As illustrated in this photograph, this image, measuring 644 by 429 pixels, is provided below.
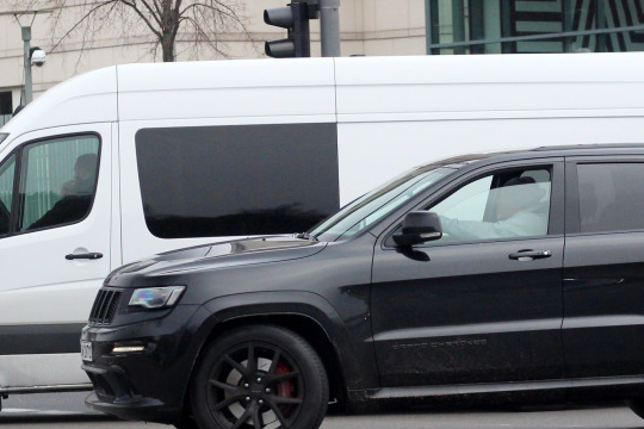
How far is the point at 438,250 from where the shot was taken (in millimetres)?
11249

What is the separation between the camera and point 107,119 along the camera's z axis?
45.9 ft

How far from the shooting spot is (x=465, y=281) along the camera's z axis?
36.7 ft

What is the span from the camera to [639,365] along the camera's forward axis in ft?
37.1

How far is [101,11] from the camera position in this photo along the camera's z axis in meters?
38.3

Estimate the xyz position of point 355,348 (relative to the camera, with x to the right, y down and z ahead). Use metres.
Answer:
(0.19, 0.74, 11.10)

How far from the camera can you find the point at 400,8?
40.4 m

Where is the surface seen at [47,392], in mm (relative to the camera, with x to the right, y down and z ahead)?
(-1909, 1241, 14080)

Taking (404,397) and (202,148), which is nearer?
(404,397)

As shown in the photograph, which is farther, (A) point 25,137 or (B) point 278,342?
(A) point 25,137

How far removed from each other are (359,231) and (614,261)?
57.8 inches

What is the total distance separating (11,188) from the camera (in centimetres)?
1395

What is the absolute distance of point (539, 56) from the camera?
14598 millimetres

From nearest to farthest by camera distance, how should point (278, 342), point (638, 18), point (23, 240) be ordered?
point (278, 342)
point (23, 240)
point (638, 18)

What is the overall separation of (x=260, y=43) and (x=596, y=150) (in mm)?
26529

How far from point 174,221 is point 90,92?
1.08m

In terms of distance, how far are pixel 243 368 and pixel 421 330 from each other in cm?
101

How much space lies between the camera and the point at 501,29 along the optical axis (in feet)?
122

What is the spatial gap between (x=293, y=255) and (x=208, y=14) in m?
24.7

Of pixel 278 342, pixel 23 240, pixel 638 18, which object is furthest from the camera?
pixel 638 18

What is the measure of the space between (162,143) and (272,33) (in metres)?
25.9

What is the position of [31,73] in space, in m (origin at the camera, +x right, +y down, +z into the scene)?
(-5.87, -2.87, 41.00)
